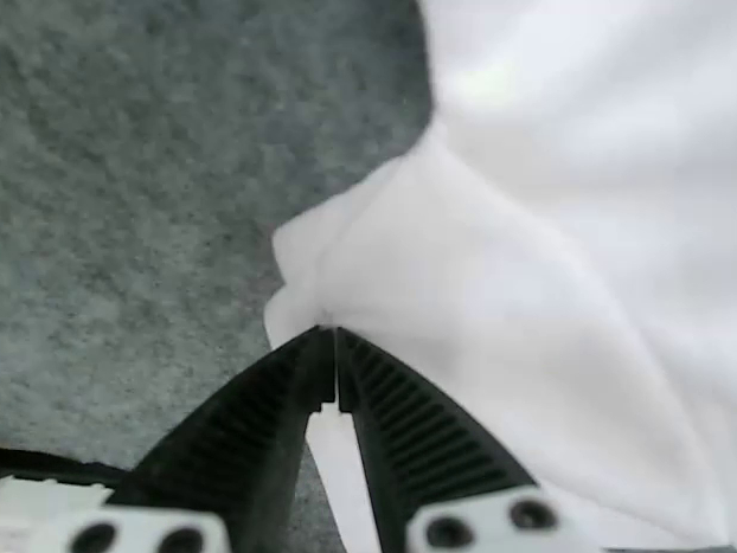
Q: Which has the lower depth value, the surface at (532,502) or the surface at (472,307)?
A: The surface at (532,502).
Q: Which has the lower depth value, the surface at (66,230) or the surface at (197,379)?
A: The surface at (66,230).
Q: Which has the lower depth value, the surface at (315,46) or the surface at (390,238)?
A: The surface at (315,46).
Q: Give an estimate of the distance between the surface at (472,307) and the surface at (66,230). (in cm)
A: Approximately 9.2 centimetres.
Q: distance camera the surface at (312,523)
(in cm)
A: Approximately 17.3 centimetres.
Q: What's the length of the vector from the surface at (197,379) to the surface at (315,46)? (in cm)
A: Approximately 8.9 centimetres.
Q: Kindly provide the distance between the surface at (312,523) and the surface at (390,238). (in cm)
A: Approximately 10.7 centimetres.
